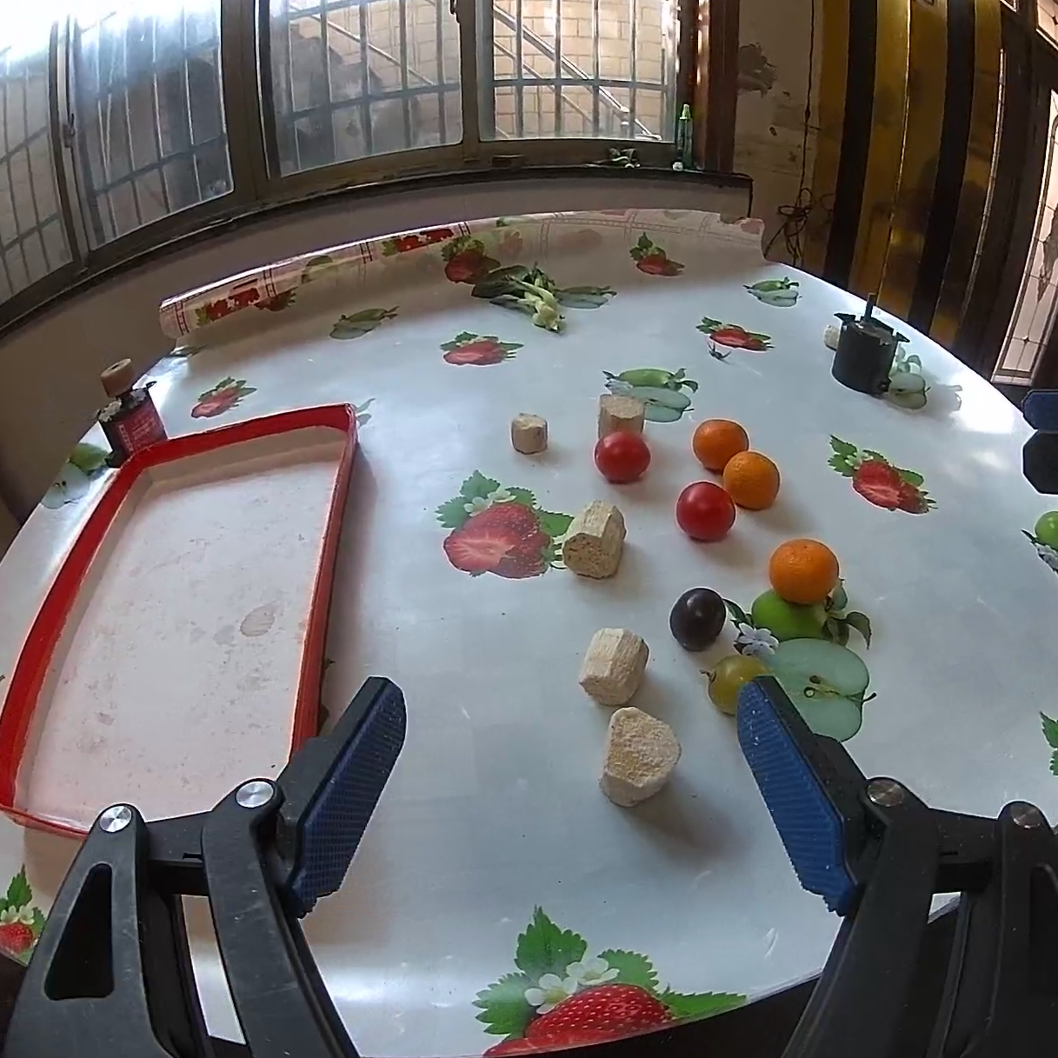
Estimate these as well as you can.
Toward the red-rimmed tray located at column 169, row 663, the dark grape located at column 700, row 613 needs a camera-frame move of 27.0 cm to the left, 3.4 cm down and 0.7 cm back.
In this photo, the way the red-rimmed tray located at column 169, row 663 must go, left or right, to reach the pale beige block located at column 594, row 542 is right.
The photo shows the pale rough fruit located at column 642, row 746, relative to the red-rimmed tray located at column 169, row 663, on the right.
the depth move for the pale rough fruit located at column 642, row 746 to reach the pale beige block located at column 594, row 542, relative to the camera, is farther
